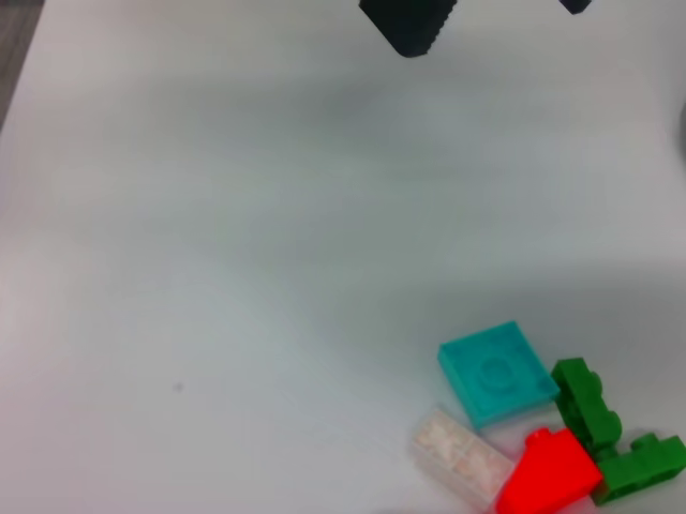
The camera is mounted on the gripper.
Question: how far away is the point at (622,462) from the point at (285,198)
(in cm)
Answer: approximately 17.2 cm

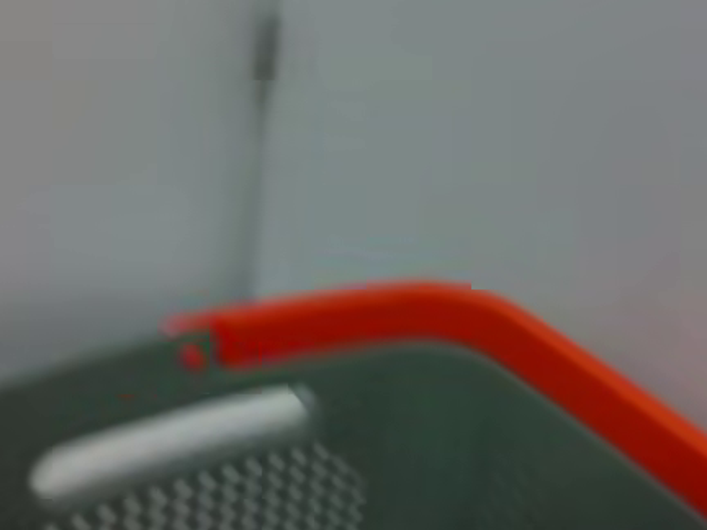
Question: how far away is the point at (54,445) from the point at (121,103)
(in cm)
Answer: approximately 32.3 cm

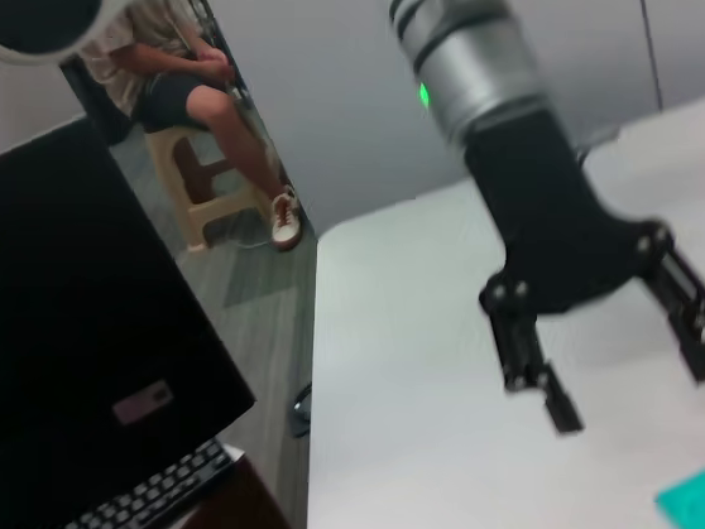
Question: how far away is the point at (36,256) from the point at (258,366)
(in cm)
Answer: approximately 126.9 cm

